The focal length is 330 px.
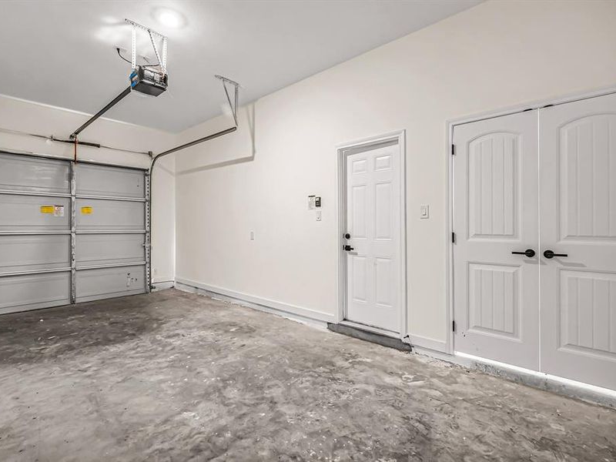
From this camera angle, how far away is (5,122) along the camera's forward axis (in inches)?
183

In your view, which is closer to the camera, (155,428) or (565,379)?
(155,428)

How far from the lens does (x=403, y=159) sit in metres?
3.28

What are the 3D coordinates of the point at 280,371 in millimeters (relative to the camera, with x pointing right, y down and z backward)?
(-235, 1193, -2787)

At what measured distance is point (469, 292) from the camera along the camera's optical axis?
2.92m

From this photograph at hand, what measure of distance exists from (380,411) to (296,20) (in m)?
3.30

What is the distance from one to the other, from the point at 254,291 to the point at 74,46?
3628 millimetres

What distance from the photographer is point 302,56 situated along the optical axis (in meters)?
3.66

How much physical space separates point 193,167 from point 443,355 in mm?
5124

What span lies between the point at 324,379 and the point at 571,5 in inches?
131

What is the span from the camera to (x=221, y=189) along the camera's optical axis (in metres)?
5.51

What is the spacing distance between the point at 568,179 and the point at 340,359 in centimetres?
232

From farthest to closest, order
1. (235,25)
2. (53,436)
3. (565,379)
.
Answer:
(235,25) > (565,379) > (53,436)

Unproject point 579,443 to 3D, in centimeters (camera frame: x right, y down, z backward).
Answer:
(153, 120, -190)

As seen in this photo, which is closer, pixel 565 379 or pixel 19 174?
pixel 565 379

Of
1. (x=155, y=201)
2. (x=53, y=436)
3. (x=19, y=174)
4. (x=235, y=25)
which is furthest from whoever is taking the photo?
(x=155, y=201)

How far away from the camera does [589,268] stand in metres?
2.39

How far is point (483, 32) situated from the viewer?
9.22 feet

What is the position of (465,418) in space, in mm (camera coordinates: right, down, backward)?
(1001, 1196, -2127)

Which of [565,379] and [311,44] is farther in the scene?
[311,44]

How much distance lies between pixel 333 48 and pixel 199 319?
367cm

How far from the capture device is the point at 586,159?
2.39m

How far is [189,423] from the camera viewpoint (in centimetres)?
204
